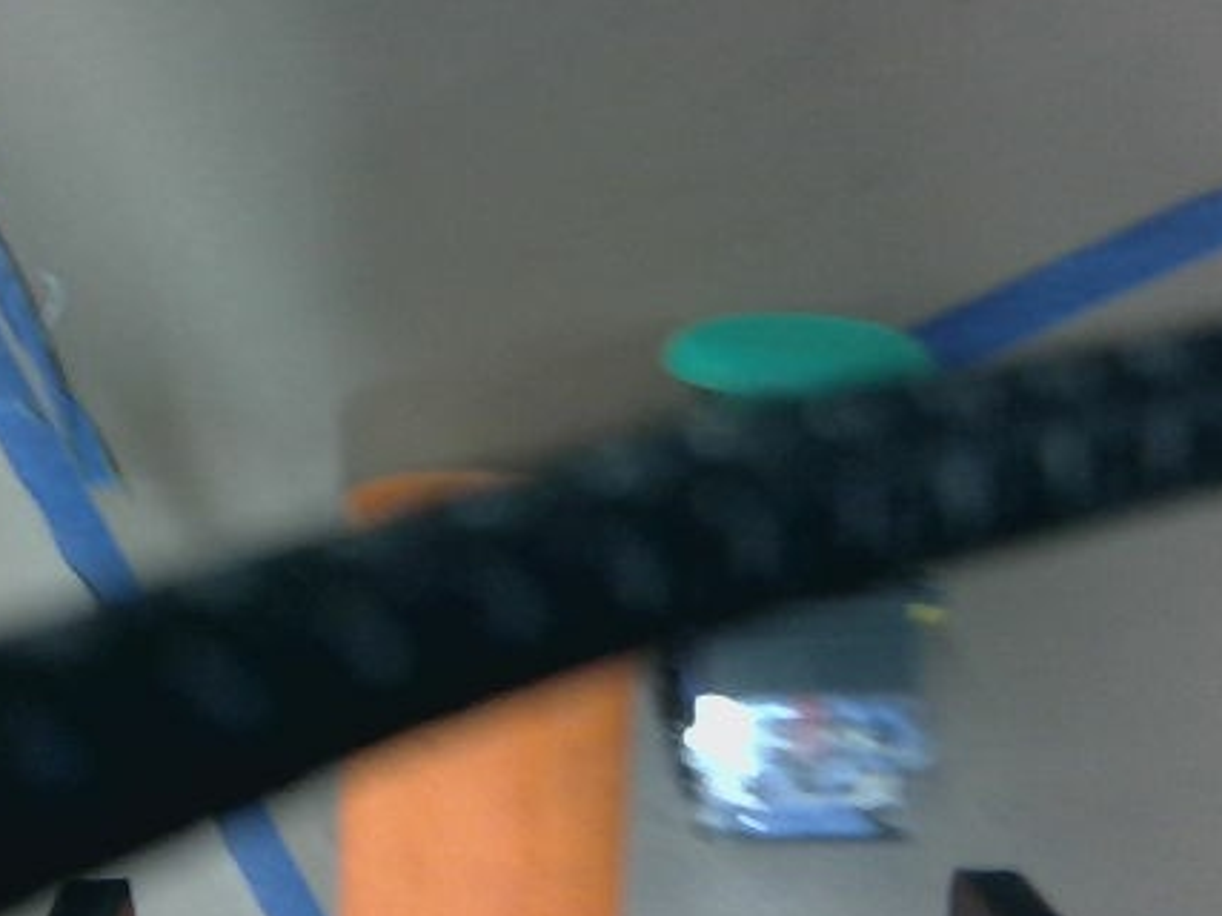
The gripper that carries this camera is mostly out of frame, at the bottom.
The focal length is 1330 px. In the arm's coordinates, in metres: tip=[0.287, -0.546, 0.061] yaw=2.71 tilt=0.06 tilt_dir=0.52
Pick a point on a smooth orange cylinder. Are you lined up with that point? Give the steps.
Smooth orange cylinder: at (487, 820)
Spot straight below the gripper: (522, 778)
Error right in the image ≈ -0.005 m
Error up in the image ≈ -0.007 m
Image right, in the arm's axes = (cos(yaw), sin(yaw)) = (cos(2.71), sin(2.71)) = (-0.908, 0.418)
Image up, in the arm's axes = (-sin(yaw), cos(yaw)) = (-0.418, -0.908)
Move = error right · image right + error up · image up = -0.005 · (-0.908, 0.418) + (-0.007) · (-0.418, -0.908) = (0.007, 0.004) m
New position = tip + move = (0.287, -0.546) + (0.007, 0.004) = (0.294, -0.542) m
Distance to move = √(0.007² + 0.004²) = 0.008 m
Lined up (within 0.02 m)? 0.008 < 0.02, so yes
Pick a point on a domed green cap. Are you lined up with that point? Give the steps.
Domed green cap: at (774, 353)
Spot straight below the gripper: (522, 778)
Error right in the image ≈ 0.039 m
Error up in the image ≈ 0.061 m
Image right, in the arm's axes = (cos(yaw), sin(yaw)) = (cos(2.71), sin(2.71)) = (-0.908, 0.418)
Image up, in the arm's axes = (-sin(yaw), cos(yaw)) = (-0.418, -0.908)
Move = error right · image right + error up · image up = 0.039 · (-0.908, 0.418) + 0.061 · (-0.418, -0.908) = (-0.061, -0.039) m
New position = tip + move = (0.287, -0.546) + (-0.061, -0.039) = (0.226, -0.585) m
Distance to move = √((-0.061)² + (-0.039)²) = 0.072 m
Lined up (within 0.02 m)? 0.072 ≥ 0.02, so no
